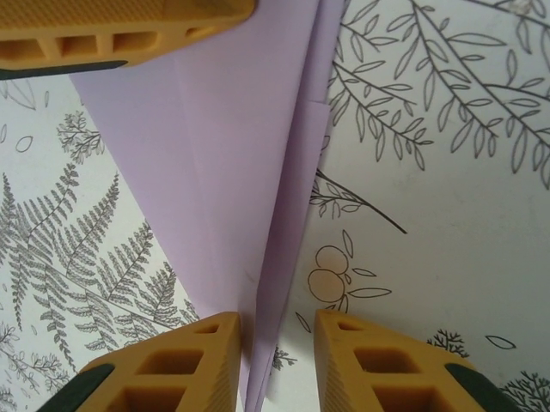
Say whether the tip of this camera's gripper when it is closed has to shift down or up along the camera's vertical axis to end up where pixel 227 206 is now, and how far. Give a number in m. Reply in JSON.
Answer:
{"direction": "up", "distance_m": 0.034}

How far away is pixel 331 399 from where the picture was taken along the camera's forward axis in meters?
0.072

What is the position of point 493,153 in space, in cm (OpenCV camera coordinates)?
(4.5, -1.1, 6.9)

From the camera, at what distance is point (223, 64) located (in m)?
0.089

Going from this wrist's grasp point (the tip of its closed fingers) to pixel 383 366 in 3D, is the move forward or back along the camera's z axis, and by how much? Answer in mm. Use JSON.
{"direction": "back", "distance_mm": 20}

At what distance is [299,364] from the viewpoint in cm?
10.0

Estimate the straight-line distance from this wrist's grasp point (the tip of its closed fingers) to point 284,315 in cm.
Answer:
0.6

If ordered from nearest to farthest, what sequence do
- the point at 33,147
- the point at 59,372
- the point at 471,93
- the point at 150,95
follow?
the point at 471,93
the point at 150,95
the point at 33,147
the point at 59,372

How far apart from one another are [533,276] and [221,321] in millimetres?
70

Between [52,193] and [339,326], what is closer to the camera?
[339,326]

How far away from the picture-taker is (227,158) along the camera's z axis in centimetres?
9.4

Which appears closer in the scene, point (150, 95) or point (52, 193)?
point (150, 95)

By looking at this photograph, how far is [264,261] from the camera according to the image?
9.6cm

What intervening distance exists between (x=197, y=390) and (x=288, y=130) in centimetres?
6.0

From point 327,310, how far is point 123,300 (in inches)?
3.20

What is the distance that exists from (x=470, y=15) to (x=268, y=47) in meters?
0.043

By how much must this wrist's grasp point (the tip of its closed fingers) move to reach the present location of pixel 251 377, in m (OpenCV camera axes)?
(-0.008, 0.020, 0.012)

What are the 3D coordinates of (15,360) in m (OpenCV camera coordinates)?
(-0.135, 0.080, 0.174)

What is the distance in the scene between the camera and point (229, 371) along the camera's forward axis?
3.03 inches

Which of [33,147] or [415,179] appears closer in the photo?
[415,179]

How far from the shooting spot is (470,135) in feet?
0.229

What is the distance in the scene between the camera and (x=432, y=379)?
59mm

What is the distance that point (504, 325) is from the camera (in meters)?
0.074

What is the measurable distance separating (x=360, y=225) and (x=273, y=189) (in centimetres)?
2.4

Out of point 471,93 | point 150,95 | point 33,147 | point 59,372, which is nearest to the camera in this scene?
point 471,93

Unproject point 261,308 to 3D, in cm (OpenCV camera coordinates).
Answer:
(-0.4, 3.0, 10.0)

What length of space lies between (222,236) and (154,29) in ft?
0.184
